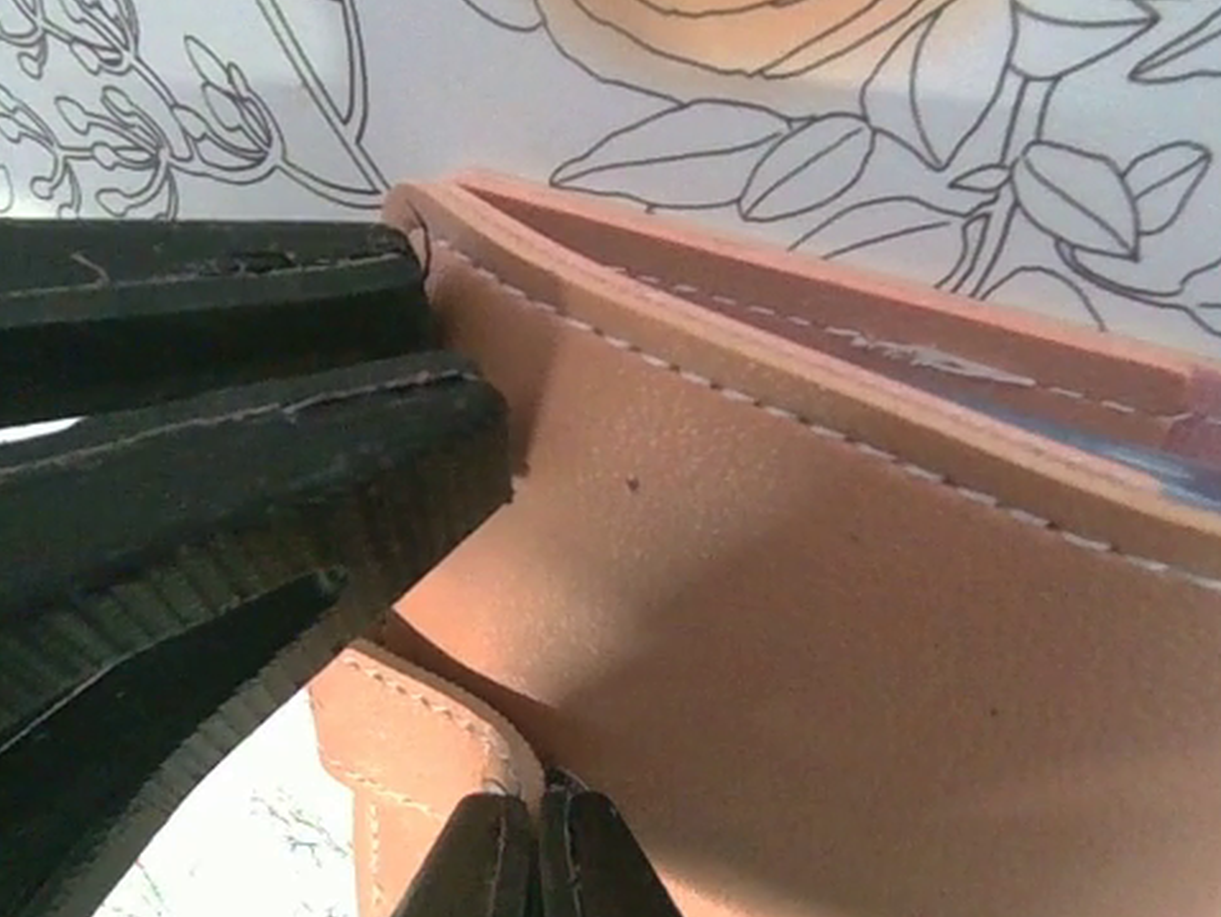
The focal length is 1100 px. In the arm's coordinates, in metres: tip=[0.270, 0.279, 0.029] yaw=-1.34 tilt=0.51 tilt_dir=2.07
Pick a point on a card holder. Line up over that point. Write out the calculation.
Card holder: pixel (964, 591)
Spot straight below the gripper: (655, 688)
Error right in the picture ~ 0.027 m
Error up in the picture ~ 0.035 m
Picture right, in the arm's axes = (cos(yaw), sin(yaw)) = (cos(-1.34), sin(-1.34)) = (0.229, -0.973)
Picture up, in the arm's axes = (-sin(yaw), cos(yaw)) = (0.973, 0.229)
Move = error right * picture right + error up * picture up = 0.027 * (0.229, -0.973) + 0.035 * (0.973, 0.229) = (0.040, -0.018) m
New position = tip + move = (0.270, 0.279) + (0.040, -0.018) = (0.310, 0.261) m
Distance to move = sqrt(0.040**2 + (-0.018)**2) = 0.044 m
Lined up before the move (within 0.02 m)? 0.044 >= 0.02, so no
